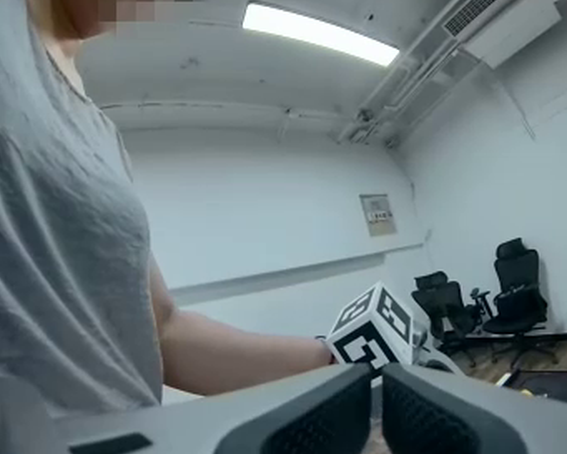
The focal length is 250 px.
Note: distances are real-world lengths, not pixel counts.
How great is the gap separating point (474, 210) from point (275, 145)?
2336mm

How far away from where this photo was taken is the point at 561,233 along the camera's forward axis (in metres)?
1.283

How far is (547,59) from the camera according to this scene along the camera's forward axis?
119.5 cm

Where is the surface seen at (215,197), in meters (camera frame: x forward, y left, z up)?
(2.490, 0.651, 0.282)

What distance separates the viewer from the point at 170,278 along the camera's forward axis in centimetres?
219.6

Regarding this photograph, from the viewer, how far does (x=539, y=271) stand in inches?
58.29

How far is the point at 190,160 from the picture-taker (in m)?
2.541

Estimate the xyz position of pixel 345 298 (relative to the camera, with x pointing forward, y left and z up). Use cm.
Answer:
(251.0, -61.8, -75.4)

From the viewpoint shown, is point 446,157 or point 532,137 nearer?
point 532,137

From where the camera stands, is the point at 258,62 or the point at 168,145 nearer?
the point at 258,62

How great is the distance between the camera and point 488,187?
78.29 inches

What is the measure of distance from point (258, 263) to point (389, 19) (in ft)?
8.501

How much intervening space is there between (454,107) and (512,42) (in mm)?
1027

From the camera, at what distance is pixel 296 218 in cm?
261.0

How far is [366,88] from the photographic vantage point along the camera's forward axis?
8.391ft

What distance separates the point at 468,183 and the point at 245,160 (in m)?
2.433

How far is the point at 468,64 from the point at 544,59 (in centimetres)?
84.8

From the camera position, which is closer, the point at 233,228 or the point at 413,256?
the point at 233,228

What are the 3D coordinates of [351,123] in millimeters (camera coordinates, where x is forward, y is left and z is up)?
(2772, -740, 1226)

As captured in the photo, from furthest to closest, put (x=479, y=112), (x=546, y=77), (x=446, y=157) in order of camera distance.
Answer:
1. (x=446, y=157)
2. (x=479, y=112)
3. (x=546, y=77)

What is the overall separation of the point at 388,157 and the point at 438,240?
1350 mm

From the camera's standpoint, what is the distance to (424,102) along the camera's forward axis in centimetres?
260.7

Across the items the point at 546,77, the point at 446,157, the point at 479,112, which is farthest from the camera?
the point at 446,157
